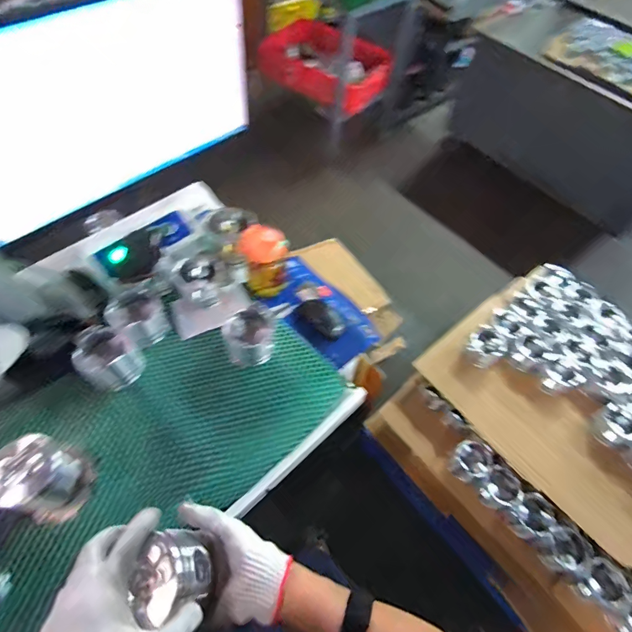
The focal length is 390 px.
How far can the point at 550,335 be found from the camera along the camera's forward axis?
1.195m

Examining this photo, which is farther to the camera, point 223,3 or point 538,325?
point 538,325

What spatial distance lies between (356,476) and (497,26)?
250.2cm

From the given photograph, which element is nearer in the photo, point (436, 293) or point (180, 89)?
point (180, 89)

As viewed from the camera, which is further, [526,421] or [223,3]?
[526,421]

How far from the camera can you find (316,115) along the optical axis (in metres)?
2.126

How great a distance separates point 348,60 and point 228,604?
234.6cm

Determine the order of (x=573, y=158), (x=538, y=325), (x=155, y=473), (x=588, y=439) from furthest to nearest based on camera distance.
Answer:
(x=573, y=158)
(x=538, y=325)
(x=588, y=439)
(x=155, y=473)

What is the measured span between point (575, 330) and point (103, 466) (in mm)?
1304

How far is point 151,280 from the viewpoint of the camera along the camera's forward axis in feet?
2.589

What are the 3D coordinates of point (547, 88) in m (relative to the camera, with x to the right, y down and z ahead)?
(1.139, -1.120, 1.924)

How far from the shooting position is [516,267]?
216.3 centimetres

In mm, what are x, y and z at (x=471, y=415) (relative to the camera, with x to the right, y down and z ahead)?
(462, 295, 1164)

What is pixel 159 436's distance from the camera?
715 millimetres

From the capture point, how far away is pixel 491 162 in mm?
2094

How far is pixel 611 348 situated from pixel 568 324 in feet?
0.441

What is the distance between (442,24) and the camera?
2.132 m

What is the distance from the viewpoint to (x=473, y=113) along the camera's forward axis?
222.8cm

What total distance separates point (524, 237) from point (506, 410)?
1334mm

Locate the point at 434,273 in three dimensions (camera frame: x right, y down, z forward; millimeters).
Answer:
(664, -238, 2199)

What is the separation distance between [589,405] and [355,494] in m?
0.750

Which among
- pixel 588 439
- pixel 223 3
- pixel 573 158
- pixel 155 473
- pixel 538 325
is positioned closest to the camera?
pixel 223 3

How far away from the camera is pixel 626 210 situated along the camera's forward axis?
187.5cm
